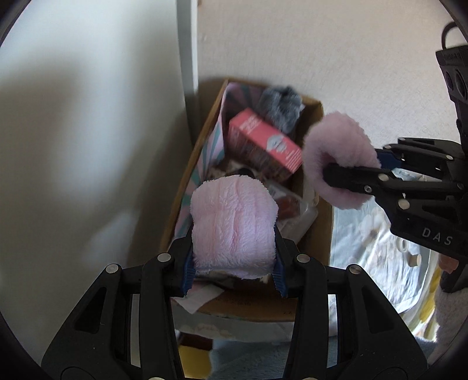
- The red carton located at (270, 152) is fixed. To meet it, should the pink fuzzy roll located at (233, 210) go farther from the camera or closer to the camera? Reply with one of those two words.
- farther
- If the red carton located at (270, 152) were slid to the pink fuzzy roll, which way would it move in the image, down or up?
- down
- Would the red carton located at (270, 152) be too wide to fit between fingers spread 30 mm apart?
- yes
